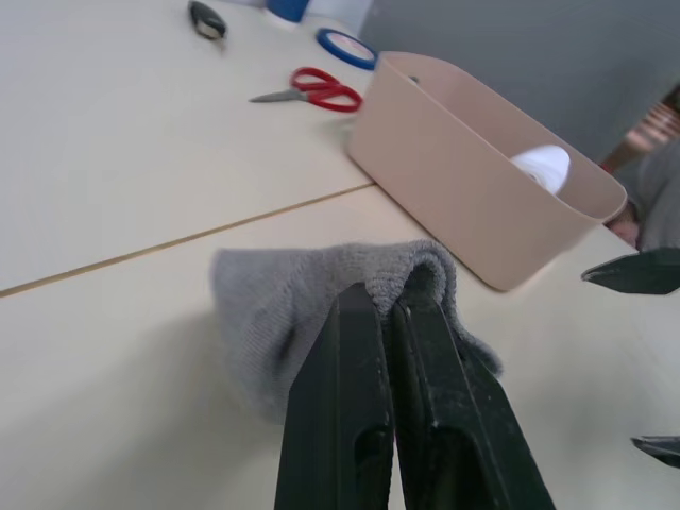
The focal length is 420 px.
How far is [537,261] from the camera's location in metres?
0.34

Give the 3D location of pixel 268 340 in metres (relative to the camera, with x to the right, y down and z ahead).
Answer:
(-0.019, 0.023, 0.112)

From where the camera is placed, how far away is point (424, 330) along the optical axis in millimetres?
71

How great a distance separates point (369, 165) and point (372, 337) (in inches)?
13.68

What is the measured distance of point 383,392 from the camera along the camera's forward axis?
0.06 m

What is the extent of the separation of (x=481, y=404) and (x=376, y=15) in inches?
35.62

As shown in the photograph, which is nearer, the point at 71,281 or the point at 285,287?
the point at 285,287

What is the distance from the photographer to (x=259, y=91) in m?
0.44

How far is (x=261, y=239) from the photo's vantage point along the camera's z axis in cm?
28.4

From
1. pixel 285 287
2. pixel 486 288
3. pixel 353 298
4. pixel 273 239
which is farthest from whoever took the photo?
pixel 486 288

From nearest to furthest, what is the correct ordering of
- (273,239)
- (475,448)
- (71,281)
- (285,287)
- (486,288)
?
(475,448) → (285,287) → (71,281) → (273,239) → (486,288)

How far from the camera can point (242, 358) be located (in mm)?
119

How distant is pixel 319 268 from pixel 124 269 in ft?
0.52

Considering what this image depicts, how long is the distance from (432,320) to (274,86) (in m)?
0.45

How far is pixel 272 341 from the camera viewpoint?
0.11m

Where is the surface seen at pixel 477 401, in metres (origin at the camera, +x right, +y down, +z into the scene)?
(0.021, 0.022, 0.062)

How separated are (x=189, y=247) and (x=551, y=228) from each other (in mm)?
260

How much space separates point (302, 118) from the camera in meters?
0.44

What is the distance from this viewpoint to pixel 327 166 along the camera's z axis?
39.2 centimetres

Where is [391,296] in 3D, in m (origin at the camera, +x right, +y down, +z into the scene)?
(0.010, 0.008, 0.082)

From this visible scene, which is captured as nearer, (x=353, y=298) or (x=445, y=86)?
(x=353, y=298)

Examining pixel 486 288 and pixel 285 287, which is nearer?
pixel 285 287
